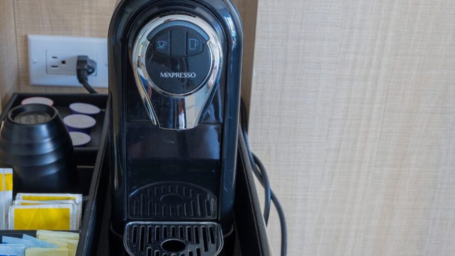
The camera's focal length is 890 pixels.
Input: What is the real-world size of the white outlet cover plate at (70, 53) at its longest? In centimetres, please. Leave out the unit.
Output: 11.2
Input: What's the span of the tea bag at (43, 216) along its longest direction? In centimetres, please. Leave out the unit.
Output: 7.3
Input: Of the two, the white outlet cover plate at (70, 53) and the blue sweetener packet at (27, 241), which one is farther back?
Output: white outlet cover plate
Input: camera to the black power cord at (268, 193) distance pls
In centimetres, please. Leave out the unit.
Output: 108.8
